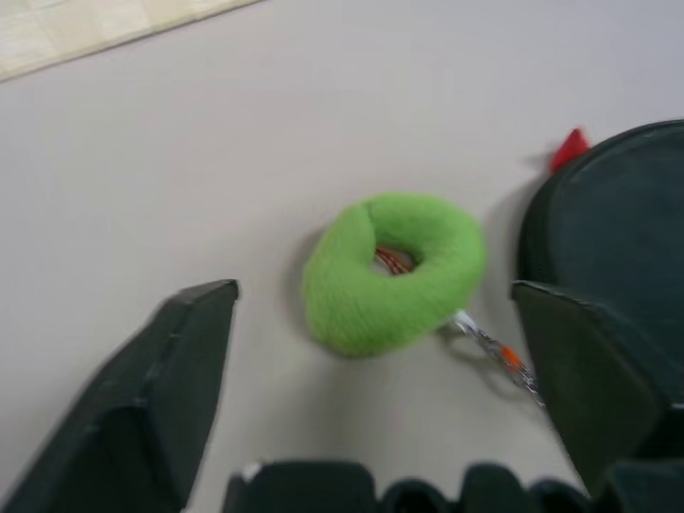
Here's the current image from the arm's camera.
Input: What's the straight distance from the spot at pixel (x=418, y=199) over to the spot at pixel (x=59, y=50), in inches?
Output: I get 10 in.
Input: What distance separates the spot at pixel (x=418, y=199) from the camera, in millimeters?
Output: Close to 160 mm.
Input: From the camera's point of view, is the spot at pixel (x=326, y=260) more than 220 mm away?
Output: no
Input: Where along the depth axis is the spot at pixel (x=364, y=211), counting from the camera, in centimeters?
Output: About 16 cm.
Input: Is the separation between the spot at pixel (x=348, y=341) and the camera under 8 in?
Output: yes
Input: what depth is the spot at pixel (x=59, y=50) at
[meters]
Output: I'd say 0.26 m.
